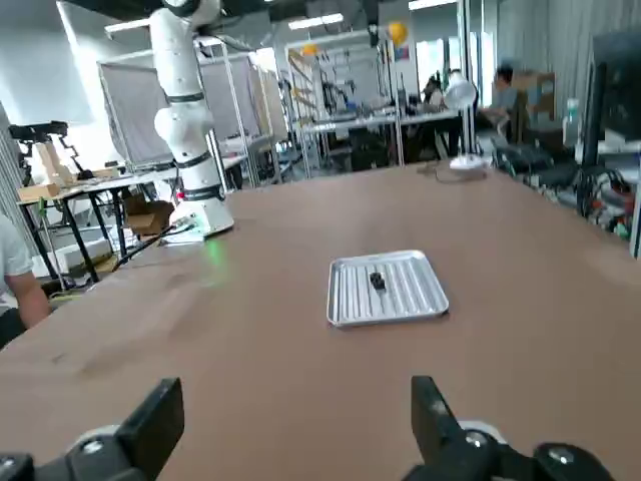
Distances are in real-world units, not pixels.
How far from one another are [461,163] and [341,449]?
1364 millimetres

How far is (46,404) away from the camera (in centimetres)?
55.4

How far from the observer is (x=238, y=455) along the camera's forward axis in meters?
0.422

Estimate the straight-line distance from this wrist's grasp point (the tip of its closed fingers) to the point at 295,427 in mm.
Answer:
333

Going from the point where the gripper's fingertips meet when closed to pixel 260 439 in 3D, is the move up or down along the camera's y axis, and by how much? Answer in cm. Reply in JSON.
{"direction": "down", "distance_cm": 16.9}

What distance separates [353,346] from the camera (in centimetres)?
57.5

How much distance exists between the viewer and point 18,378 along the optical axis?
2.065 feet

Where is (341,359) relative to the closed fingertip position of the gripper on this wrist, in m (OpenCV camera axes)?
(0.036, 0.111, 0.394)

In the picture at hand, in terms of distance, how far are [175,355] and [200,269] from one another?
37.0 cm

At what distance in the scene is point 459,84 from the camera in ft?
4.554

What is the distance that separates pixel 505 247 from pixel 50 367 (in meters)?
0.878

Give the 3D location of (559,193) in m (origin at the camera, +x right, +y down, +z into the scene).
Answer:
(0.654, -0.133, 1.060)

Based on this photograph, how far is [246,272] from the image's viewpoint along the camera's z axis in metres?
0.906

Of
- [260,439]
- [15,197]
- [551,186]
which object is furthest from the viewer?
[15,197]

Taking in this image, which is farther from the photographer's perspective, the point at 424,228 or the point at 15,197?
the point at 15,197

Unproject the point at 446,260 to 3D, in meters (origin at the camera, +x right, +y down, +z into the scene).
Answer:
(0.256, 0.037, 0.798)

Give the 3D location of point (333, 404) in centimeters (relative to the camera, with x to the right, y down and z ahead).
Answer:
(1.4, 19.8, 47.2)

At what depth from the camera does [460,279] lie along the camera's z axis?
0.716 meters

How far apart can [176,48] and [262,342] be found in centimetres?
86.1

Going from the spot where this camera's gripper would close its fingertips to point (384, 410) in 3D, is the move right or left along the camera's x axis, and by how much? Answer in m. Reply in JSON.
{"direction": "right", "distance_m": 0.081}

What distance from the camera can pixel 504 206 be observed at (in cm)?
105.2

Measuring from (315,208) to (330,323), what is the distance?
29.05 inches

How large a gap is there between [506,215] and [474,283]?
378 mm

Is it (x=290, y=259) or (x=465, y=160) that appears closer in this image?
(x=290, y=259)

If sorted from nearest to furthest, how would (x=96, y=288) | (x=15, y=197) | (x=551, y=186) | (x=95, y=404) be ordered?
1. (x=95, y=404)
2. (x=96, y=288)
3. (x=551, y=186)
4. (x=15, y=197)

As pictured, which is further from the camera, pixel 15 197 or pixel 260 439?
pixel 15 197

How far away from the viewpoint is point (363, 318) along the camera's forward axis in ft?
2.065
